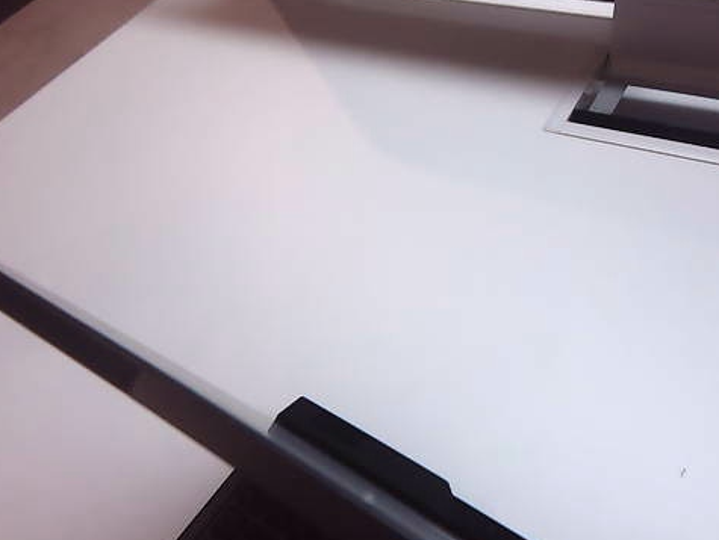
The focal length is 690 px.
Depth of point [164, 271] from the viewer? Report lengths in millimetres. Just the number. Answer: 516
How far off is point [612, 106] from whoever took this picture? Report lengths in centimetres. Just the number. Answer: 53
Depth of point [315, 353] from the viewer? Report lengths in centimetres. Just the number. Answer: 43
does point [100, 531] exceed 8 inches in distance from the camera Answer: yes
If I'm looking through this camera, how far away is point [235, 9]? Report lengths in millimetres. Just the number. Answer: 772
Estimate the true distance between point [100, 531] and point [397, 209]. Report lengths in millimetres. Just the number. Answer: 277
